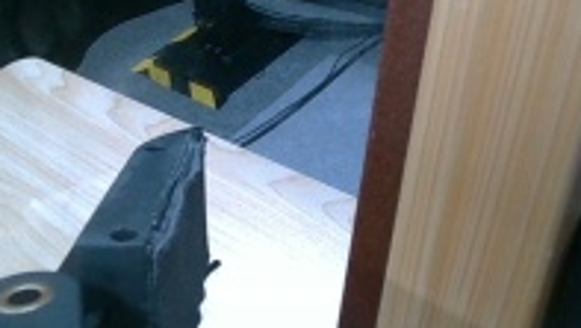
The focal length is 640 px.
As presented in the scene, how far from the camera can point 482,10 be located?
0.06 m

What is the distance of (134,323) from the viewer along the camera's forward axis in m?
0.08

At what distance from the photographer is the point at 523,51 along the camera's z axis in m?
0.06

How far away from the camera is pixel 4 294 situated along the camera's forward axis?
0.07 m

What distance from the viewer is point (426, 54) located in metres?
0.07

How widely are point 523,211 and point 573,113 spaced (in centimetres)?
1.2

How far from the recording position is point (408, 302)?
8.1cm

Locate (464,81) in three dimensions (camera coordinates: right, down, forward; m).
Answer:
(0.018, -0.009, 0.067)

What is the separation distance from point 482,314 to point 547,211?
16mm

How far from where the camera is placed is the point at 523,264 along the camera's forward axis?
7.1 cm

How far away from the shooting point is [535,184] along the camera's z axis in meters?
0.07

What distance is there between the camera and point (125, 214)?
80 mm

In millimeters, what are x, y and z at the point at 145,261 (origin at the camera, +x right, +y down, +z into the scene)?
(-16, 11, 74)

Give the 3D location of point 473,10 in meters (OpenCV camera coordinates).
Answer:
(0.019, -0.016, 0.064)
